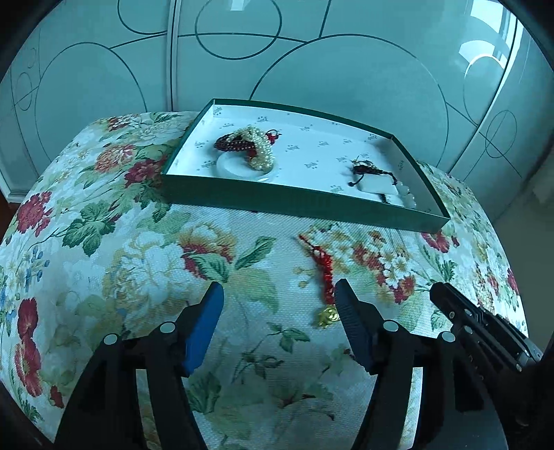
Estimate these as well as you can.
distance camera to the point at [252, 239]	7 inches
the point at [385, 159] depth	13 inches
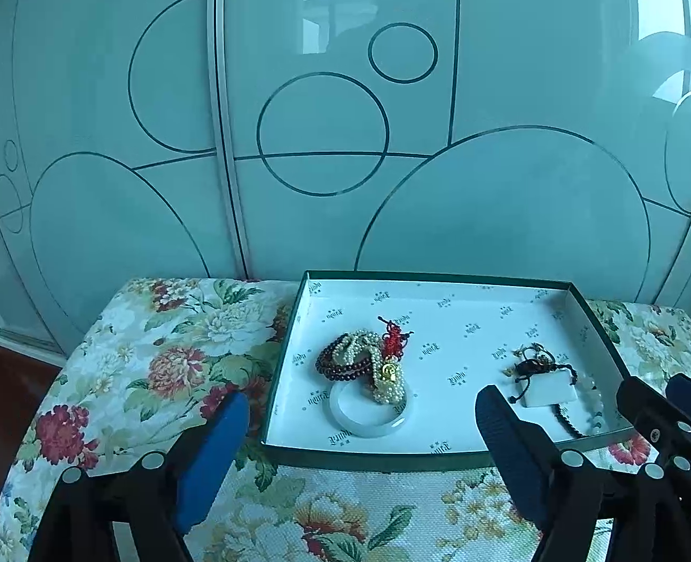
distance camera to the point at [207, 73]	12 inches
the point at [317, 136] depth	14 inches
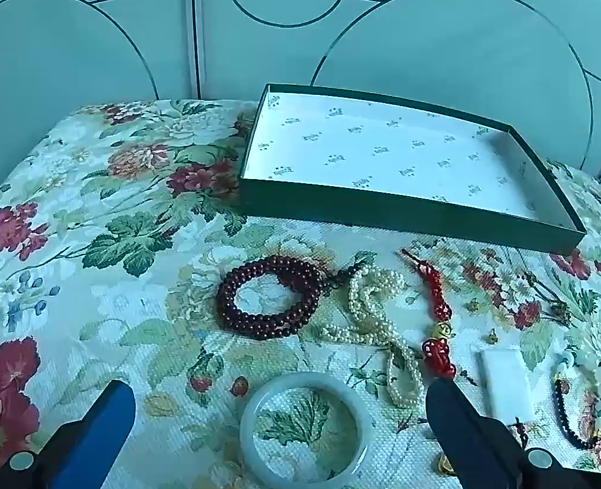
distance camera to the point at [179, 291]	9 inches
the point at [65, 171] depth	13 inches
